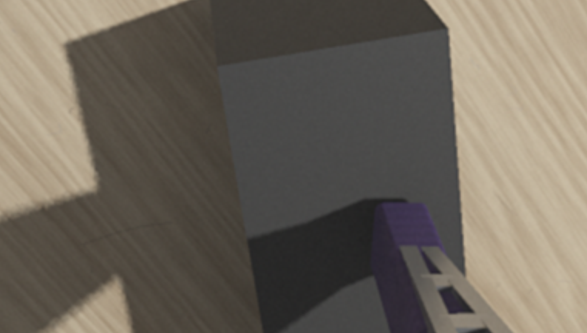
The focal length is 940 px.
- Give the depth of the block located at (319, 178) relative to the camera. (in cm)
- 16.6 cm
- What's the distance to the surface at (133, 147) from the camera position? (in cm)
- 20.6 cm
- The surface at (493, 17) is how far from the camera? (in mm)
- 202 mm
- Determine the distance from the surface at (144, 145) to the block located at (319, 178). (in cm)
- 5.5 cm
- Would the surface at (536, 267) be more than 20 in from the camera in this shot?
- No
